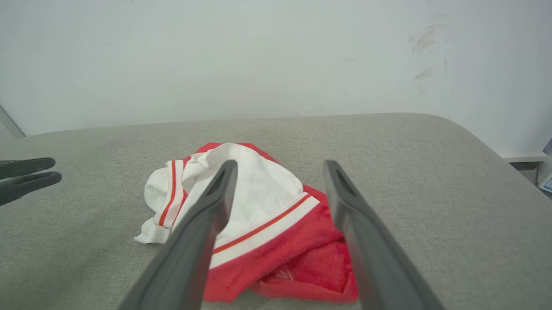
1. How distant is the garment at (260, 196) from the point at (437, 152)? Tell me briefly.
Roughly 31 cm in a straight line.
2. Where along the depth axis is the garment at (260, 196), counting from the camera? Answer in a sentence.
I'd say 20 cm.
3. How far is the point at (444, 204) from where the picture was taken? Tell me briefly.
Looks like 26 cm.
